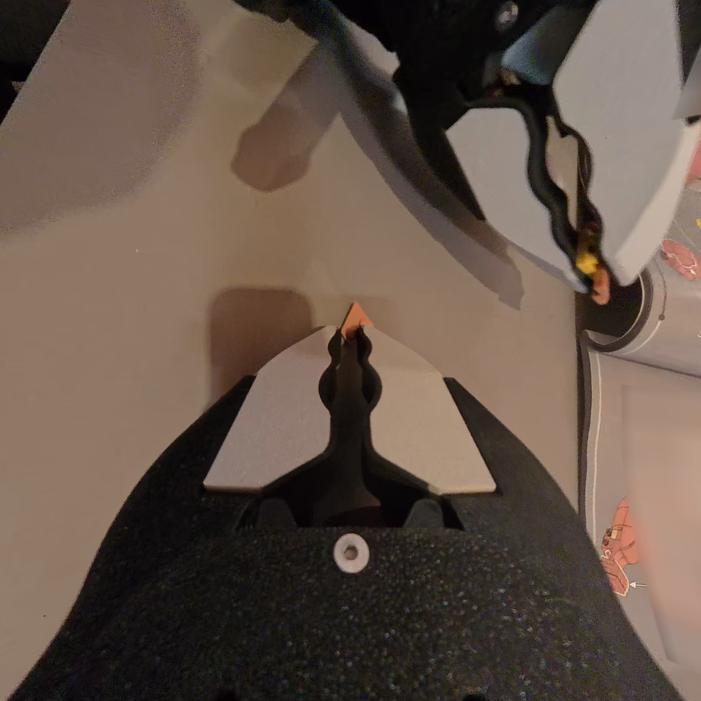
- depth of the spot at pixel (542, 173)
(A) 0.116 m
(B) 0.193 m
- A
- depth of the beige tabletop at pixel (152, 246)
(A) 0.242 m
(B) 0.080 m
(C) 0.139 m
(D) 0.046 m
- C
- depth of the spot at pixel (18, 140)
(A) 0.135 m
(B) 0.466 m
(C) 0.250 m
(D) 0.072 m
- A
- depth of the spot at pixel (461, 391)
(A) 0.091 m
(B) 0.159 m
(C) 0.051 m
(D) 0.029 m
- A
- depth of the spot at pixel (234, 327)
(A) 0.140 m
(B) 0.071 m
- A
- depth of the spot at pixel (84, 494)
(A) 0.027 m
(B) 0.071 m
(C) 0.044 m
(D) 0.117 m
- D
